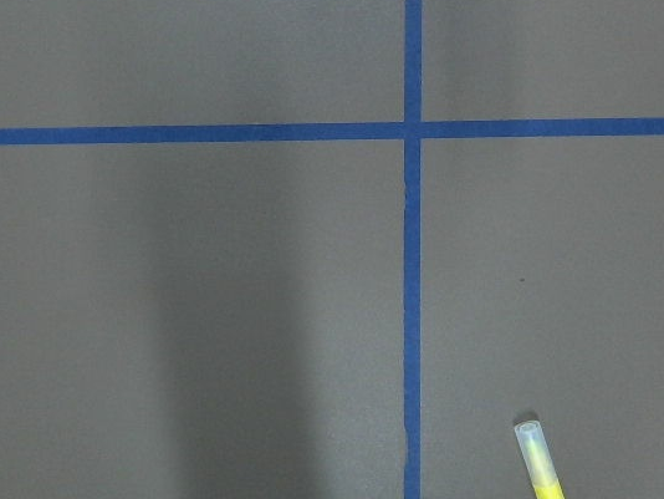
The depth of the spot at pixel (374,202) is 0.343 metres.
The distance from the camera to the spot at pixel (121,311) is 0.358 metres.
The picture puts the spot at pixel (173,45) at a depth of 0.342 metres.
